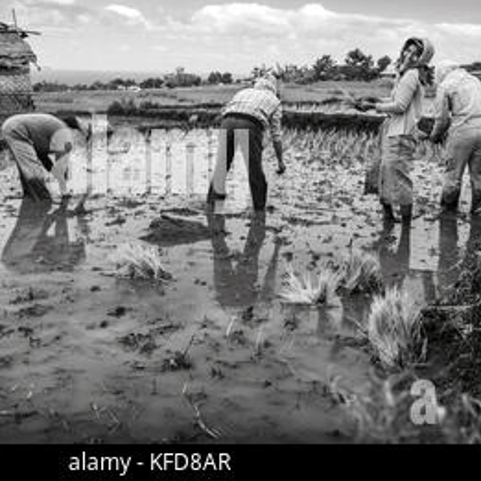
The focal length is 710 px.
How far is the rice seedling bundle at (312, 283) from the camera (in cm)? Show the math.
Endpoints: (280, 285), (338, 286)
Actual size ~ 35.6 cm
Size in pixels = sqrt((338 - 280)**2 + (286 - 285)**2) = 58 px
Distance from the camera = focal length * actual size / size in pixels = 710 * 35.6 / 58 = 435.8 cm
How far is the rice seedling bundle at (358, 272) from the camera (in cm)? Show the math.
Endpoints: (358, 249), (358, 294)
Actual size ~ 29.5 cm
Size in pixels = 294 - 249 = 45 px
Distance from the camera = focal length * actual size / size in pixels = 710 * 29.5 / 45 = 465.4 cm
